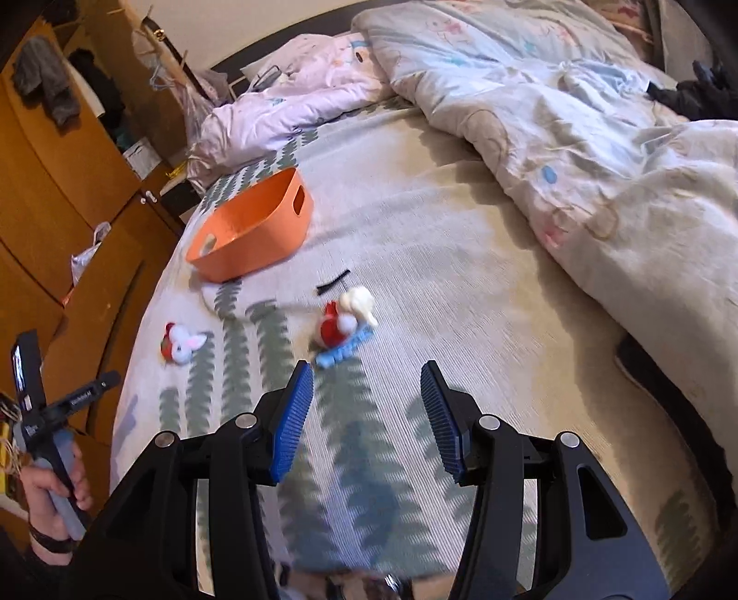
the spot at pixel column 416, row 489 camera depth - 0.154 m.
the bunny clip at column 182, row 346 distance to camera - 0.316 m.
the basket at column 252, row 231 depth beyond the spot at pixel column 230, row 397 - 0.041 m.
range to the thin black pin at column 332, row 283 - 0.279 m.
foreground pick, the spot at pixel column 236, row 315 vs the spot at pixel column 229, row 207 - The spot at pixel column 236, row 315.
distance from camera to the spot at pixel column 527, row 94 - 0.253 m.
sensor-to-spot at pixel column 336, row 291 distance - 0.279 m.
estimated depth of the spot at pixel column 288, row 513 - 0.166 m.
